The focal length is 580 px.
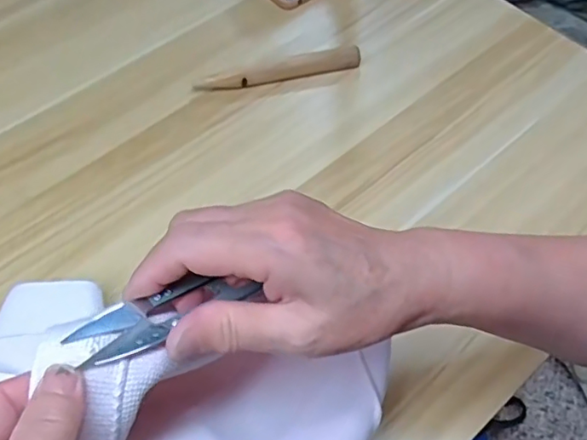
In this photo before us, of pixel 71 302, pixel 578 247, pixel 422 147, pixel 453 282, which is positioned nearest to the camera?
pixel 453 282

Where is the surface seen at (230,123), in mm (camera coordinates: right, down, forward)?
(-57, -87, 522)

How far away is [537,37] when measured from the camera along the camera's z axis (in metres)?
0.582

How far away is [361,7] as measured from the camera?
611 mm

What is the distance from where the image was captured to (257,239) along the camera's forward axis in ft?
0.727

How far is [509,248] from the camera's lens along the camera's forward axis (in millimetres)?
274

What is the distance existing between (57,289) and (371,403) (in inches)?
9.19

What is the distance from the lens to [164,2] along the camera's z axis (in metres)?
0.616

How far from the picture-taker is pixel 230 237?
0.223 metres

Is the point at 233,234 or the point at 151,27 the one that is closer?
the point at 233,234

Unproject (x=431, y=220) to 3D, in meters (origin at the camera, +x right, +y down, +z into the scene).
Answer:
(0.119, 0.001, 0.495)

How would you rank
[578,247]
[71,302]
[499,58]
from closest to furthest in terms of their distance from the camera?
[578,247] → [71,302] → [499,58]

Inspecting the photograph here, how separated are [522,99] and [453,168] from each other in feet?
0.365

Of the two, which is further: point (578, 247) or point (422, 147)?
point (422, 147)

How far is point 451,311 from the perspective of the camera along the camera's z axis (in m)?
0.254

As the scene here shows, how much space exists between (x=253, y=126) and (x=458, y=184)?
189 mm

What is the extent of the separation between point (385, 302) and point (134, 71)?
0.415 metres

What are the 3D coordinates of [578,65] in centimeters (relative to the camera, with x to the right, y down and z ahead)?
(27.6, -14.9, 55.7)

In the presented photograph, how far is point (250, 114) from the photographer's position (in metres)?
0.529

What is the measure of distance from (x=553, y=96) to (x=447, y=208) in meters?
0.164

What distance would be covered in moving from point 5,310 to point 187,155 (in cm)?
18.7

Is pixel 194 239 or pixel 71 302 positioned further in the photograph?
pixel 71 302

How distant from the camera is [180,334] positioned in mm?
222
